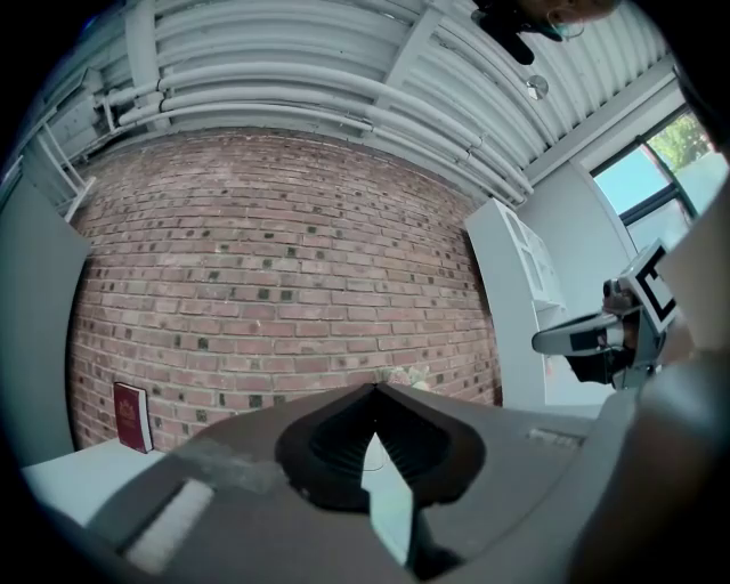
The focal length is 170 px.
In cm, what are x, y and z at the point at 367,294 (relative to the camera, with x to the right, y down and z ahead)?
(-0.5, -0.1, 67.9)

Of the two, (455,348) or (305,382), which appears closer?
(305,382)

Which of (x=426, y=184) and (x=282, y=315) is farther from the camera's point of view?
(x=426, y=184)

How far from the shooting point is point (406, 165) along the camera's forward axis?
1.135m

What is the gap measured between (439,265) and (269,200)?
2.943 ft

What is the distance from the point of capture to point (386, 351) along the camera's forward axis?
0.634m

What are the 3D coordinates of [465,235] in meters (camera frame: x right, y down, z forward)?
(0.692, -0.427, 1.101)

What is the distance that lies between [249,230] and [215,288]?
25.6cm

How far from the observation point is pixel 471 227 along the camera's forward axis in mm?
988

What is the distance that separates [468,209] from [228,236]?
1651 millimetres

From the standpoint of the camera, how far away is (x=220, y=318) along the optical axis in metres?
0.459

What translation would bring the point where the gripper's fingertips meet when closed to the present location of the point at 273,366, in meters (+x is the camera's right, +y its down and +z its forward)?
(-0.311, 0.174, 0.371)

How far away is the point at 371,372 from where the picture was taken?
589 millimetres

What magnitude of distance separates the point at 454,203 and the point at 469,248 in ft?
1.415

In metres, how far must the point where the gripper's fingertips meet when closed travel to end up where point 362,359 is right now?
0.516

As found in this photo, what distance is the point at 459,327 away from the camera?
80.7cm

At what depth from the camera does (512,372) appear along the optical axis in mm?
685

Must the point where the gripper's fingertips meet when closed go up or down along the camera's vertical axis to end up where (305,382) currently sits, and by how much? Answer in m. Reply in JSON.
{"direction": "down", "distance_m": 0.229}

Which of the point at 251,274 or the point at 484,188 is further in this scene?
the point at 484,188

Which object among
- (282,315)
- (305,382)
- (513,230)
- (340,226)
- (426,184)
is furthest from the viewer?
(426,184)

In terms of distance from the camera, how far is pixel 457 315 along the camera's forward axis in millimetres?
831

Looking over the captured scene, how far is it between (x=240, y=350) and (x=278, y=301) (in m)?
0.205

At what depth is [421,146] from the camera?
107.2cm

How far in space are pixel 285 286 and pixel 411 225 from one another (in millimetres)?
721

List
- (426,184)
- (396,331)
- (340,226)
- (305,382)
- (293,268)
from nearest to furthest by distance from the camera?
1. (305,382)
2. (293,268)
3. (396,331)
4. (340,226)
5. (426,184)

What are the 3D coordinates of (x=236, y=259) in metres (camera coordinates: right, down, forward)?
(-0.481, -0.130, 0.530)

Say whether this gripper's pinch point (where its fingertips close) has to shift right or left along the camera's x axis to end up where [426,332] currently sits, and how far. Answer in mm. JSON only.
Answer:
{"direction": "right", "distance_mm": 241}
